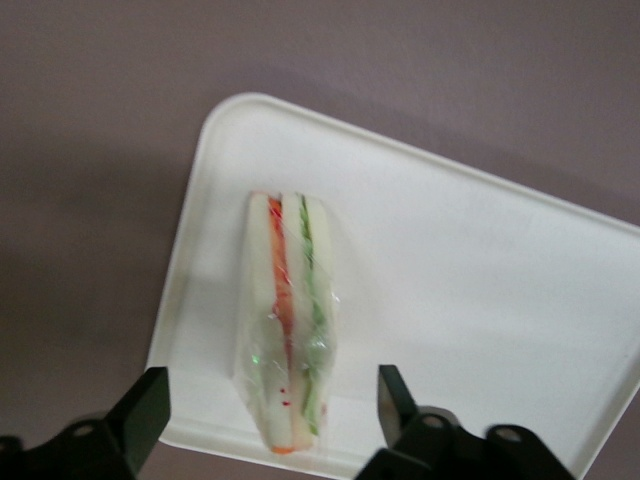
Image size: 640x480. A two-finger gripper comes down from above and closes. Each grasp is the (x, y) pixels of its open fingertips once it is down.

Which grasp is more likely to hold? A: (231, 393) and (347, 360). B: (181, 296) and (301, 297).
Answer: A

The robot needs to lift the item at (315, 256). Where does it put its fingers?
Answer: [[226, 326], [349, 337]]

